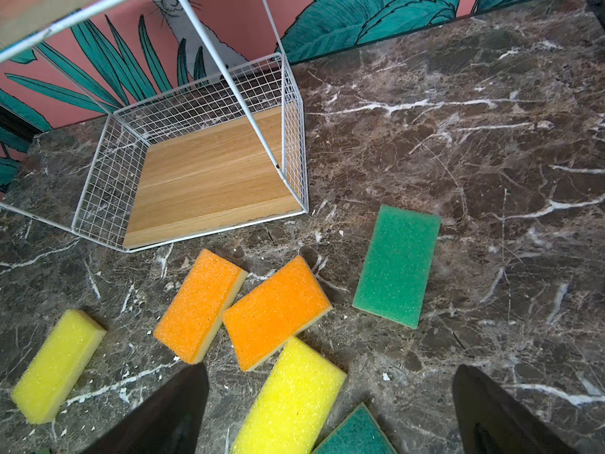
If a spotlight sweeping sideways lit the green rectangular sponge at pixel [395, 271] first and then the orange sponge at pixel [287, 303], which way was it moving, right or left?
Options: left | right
left
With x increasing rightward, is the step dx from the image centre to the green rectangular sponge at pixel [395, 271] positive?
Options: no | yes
yes
